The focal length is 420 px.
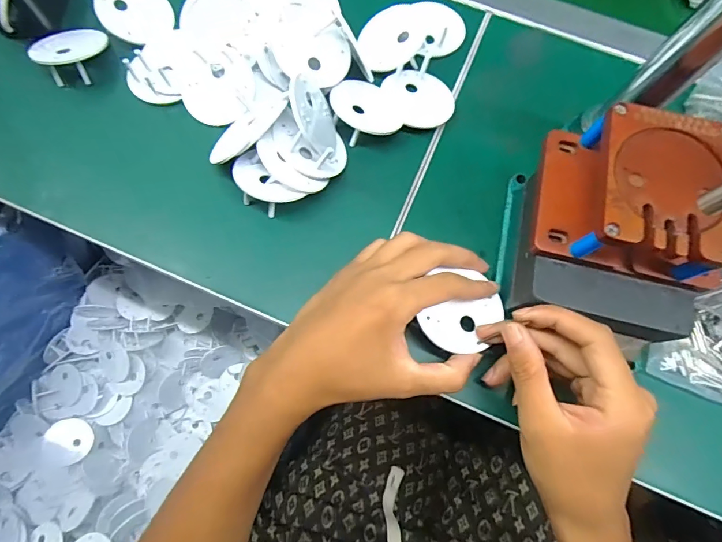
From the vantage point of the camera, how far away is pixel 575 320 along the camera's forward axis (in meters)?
0.24

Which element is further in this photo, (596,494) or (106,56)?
(106,56)

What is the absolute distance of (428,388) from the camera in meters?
0.26

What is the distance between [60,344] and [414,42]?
2.065 feet

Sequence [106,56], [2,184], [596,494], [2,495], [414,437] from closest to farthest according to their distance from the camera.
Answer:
[596,494] < [2,184] < [106,56] < [414,437] < [2,495]

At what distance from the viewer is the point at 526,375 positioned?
0.828 feet

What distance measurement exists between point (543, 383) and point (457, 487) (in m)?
0.28

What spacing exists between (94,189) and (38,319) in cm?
35.4

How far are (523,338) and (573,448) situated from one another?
0.208 ft

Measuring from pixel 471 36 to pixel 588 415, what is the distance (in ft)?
1.09

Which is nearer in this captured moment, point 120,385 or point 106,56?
point 106,56

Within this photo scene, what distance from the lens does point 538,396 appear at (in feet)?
0.81

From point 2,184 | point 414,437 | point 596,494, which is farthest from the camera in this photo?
point 414,437

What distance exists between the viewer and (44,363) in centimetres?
59.3

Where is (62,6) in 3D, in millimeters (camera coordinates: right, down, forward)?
(-269, -238, 365)

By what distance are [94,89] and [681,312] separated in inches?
18.65

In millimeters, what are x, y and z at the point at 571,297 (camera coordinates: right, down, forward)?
(132, 17, 273)

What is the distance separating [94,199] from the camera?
33.0 centimetres

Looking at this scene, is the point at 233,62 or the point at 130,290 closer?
the point at 233,62

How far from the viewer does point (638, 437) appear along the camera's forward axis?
0.741 feet

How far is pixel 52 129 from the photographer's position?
350 mm

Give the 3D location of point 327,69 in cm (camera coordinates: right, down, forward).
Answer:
(-2.8, -16.3, 33.9)

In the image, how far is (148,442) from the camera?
619 mm
